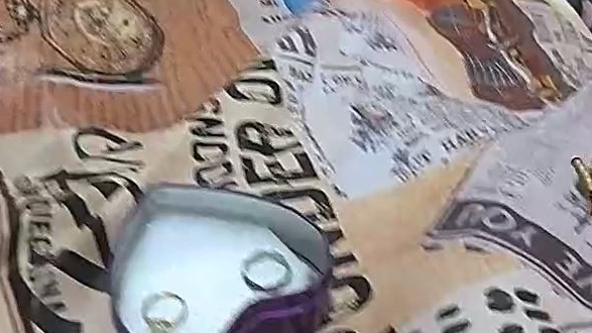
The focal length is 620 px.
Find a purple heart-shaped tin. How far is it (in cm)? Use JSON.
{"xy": [221, 285], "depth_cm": 26.4}
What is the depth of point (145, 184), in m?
0.318
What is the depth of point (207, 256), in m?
0.276
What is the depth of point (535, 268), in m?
0.262
